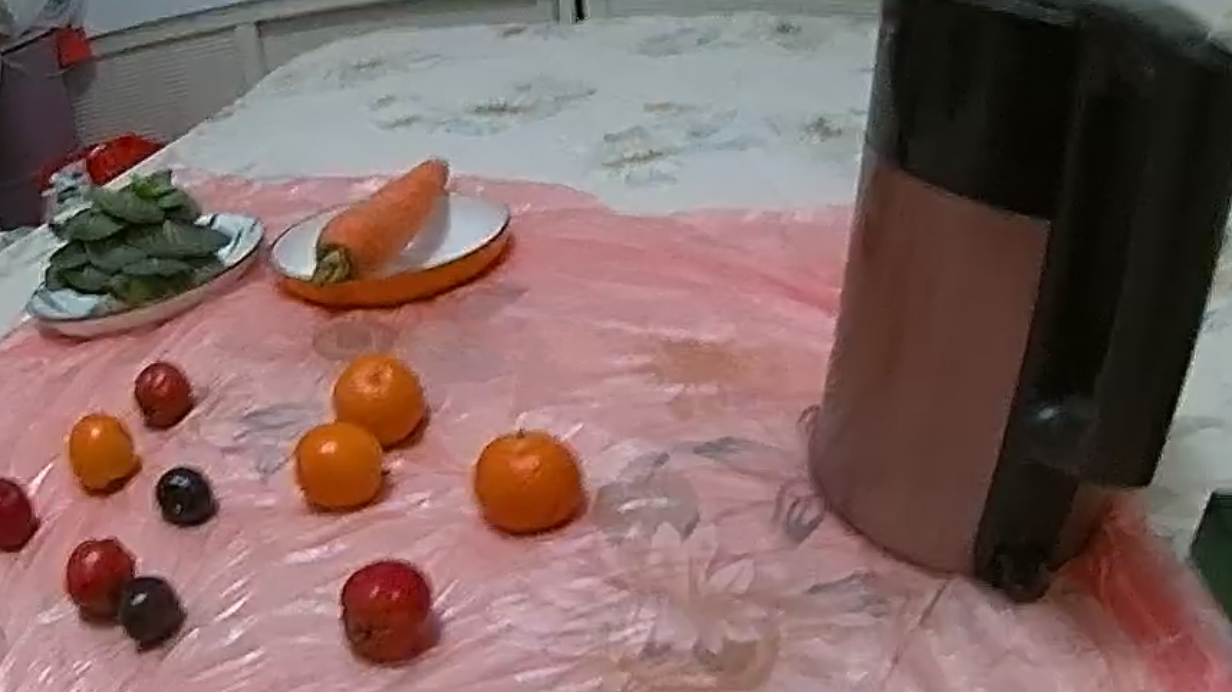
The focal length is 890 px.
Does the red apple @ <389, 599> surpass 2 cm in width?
Yes.
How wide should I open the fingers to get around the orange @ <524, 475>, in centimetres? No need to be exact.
4 cm.
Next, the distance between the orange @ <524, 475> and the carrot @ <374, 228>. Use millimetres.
281 mm.
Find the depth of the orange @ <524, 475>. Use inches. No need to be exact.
14 in.
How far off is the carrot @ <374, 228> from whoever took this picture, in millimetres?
552 mm.
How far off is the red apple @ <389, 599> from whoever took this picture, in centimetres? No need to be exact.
29 cm.
